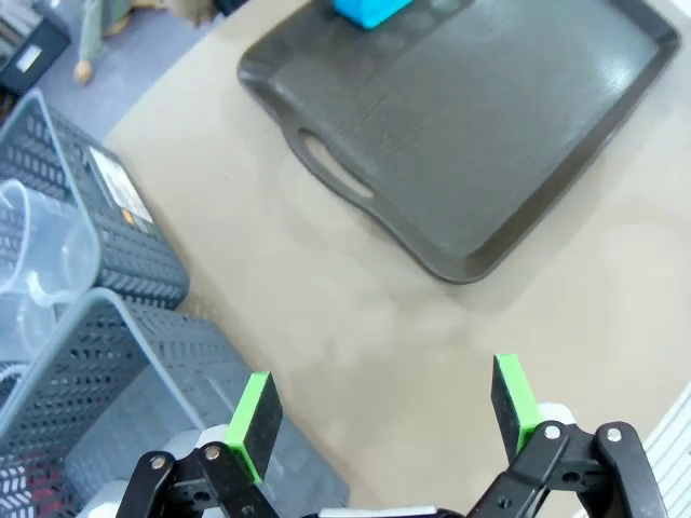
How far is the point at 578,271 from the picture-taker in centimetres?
27.5

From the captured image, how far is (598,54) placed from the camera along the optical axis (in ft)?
0.941

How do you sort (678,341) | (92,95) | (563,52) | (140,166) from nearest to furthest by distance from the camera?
(678,341) → (563,52) → (140,166) → (92,95)

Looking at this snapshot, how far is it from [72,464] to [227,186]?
0.354 metres

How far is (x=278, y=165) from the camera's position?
329 mm

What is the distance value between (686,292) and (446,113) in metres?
0.270

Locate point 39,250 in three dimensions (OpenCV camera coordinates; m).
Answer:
(-0.244, -0.011, 0.241)

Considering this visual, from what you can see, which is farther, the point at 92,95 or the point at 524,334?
the point at 92,95

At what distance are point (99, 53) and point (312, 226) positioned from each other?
2.099 m

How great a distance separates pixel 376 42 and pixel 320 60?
5.5cm

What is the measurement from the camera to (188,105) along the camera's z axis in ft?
1.170

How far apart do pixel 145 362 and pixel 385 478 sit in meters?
0.227

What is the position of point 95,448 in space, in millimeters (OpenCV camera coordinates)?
(-263, 191, 316)

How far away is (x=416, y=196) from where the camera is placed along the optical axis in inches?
11.82

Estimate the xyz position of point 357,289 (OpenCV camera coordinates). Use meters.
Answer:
(0.007, 0.019, 0.303)

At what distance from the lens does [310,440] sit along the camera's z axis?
0.292m

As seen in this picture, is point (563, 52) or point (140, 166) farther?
point (140, 166)

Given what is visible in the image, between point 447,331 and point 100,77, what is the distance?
84.21 inches

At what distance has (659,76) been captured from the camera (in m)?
0.247

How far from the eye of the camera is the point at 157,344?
200 mm

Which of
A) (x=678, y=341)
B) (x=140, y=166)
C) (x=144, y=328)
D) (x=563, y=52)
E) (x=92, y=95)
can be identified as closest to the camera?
(x=144, y=328)

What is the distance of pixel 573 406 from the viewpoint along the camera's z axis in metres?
0.262

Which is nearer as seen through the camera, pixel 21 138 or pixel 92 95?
pixel 21 138
